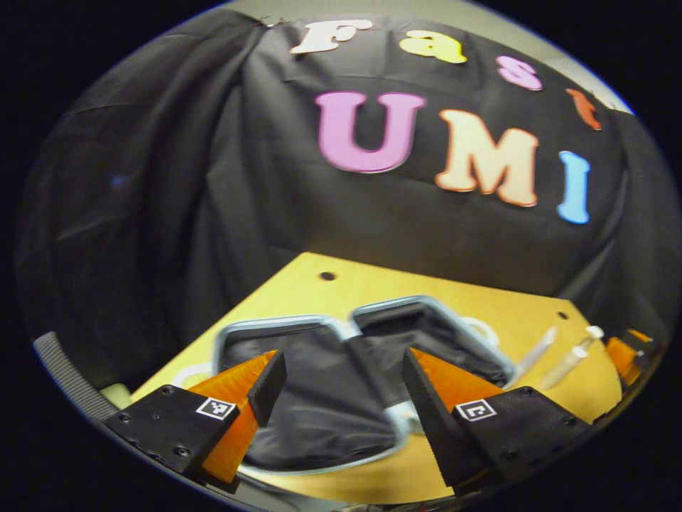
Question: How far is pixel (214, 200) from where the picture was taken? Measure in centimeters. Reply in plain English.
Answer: The z-distance from the camera to pixel (214, 200) is 75.6 cm.

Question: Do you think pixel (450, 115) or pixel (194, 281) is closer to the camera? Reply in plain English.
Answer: Of the two, pixel (450, 115) and pixel (194, 281), the one nearest the camera is pixel (450, 115).

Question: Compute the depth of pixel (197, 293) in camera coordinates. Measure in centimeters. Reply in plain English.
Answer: Along the camera's viewing axis, pixel (197, 293) is 79.1 cm out.

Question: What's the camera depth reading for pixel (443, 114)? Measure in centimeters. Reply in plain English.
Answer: Pixel (443, 114) lies at roughly 48.2 cm from the camera.

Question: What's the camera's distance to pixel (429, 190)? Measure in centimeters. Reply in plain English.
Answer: Pixel (429, 190) appears at a camera distance of 60.6 cm.

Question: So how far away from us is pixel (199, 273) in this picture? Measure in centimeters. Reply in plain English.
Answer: The distance from the camera to pixel (199, 273) is 79.0 cm.

